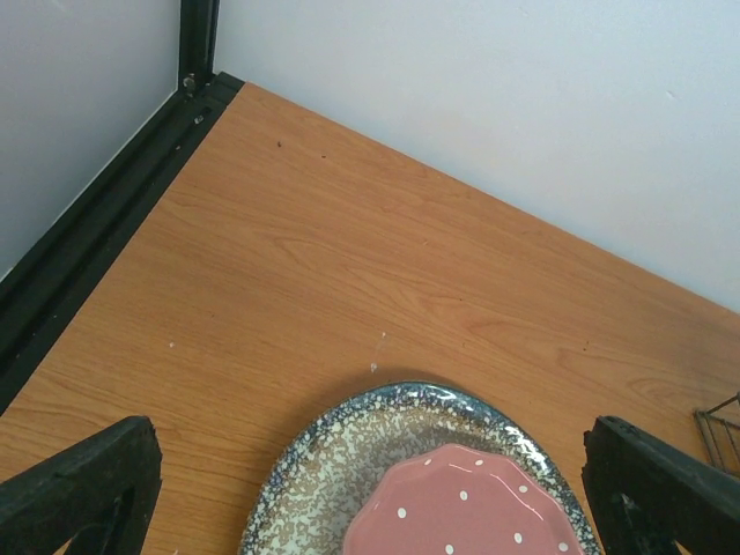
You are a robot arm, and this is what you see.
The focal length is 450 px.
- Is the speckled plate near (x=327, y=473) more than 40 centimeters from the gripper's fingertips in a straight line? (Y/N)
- N.
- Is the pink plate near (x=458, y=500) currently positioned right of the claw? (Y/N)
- Y.
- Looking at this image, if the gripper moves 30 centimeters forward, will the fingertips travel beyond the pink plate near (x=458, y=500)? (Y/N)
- Y.
